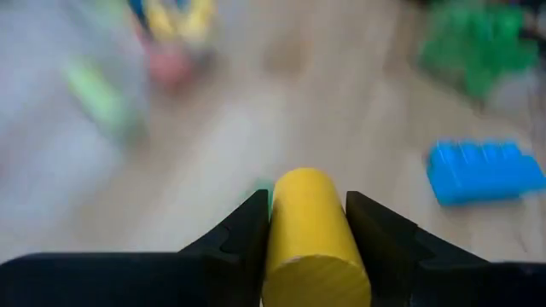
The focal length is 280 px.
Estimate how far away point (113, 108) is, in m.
0.216
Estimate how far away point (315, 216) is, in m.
0.086
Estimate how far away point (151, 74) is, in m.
0.247
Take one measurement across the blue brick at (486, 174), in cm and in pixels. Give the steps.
Actual size ≈ 6.5 cm
Edge pixels: (486, 142), (486, 200)
Size in the image = 200 − 142 = 58 px
